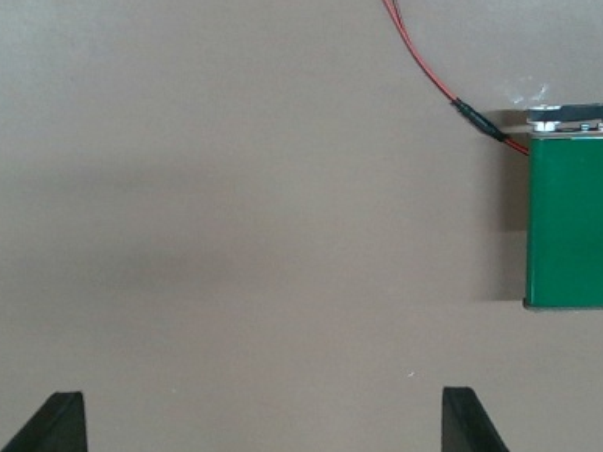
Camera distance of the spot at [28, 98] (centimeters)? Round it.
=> 58 centimeters
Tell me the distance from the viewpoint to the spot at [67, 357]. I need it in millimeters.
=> 654 millimeters
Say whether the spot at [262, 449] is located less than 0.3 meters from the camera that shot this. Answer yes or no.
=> no
